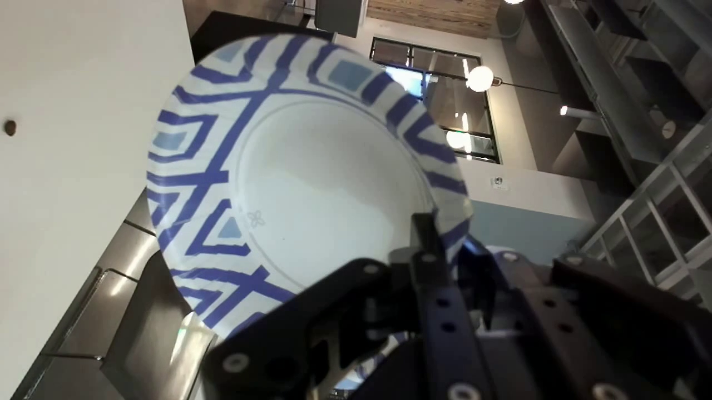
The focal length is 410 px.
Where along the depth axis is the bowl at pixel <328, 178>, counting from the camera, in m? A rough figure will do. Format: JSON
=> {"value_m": 0.20}
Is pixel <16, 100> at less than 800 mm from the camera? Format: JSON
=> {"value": true}
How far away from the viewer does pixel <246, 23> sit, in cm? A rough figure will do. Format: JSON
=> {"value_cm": 265}
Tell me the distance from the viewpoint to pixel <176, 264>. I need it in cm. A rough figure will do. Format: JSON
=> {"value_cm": 20}
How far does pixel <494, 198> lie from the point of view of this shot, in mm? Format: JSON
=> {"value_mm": 3357}
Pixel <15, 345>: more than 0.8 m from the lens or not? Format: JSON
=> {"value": false}
